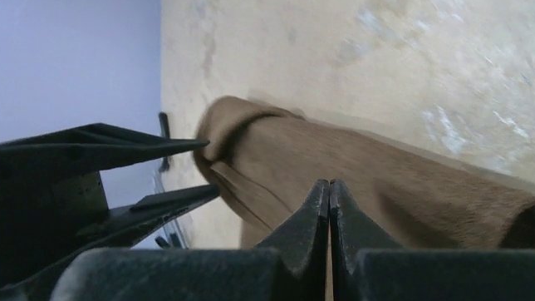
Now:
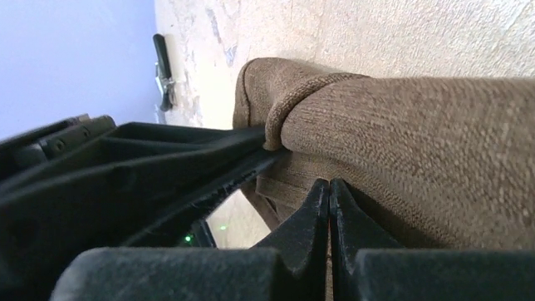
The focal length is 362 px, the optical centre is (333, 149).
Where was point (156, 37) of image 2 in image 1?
[161, 115]
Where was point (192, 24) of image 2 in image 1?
[190, 104]
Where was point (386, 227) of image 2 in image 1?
moved
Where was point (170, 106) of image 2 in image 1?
[168, 167]
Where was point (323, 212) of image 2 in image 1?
on the gripper
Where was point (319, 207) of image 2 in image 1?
on the gripper
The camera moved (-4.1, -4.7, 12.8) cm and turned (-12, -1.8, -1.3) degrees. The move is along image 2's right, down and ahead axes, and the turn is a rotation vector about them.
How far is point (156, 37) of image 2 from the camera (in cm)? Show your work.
Match in image 1: (161, 115)
Lens distortion: small
Corrected for the turn = (161, 115) rotated by (12, 1.8, 1.3) degrees = (169, 33)
Shift in x = 169 - 156 = 13 px
Pixels from centre = 169 - 333 = -164 px
Depth = (focal length * move right - pixels from centre * move ahead) / shift = (362 * (-4.1) - (-164) * 12.8) / 13 = (-1484.2 - (-2099.2)) / 13 = 615 / 13 = 47.3 cm
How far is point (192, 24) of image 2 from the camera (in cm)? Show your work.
Match in image 1: (190, 104)
Lens distortion: small
Corrected for the turn = (190, 104) rotated by (12, 1.8, 1.3) degrees = (198, 21)
Shift in x = 198 - 192 = 6 px, too small to triangulate
Depth by eye ~ 33.7 cm
